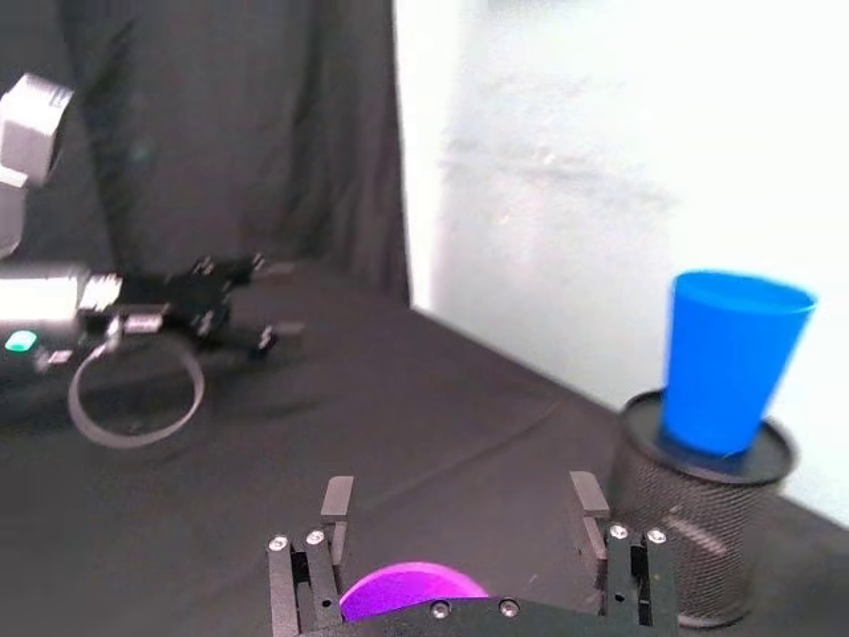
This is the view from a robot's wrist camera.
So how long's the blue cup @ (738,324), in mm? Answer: 94 mm
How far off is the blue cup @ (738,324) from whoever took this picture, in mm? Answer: 227 mm
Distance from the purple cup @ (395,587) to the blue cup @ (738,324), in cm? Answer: 18.3 cm
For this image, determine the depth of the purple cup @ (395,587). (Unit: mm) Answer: 210 mm
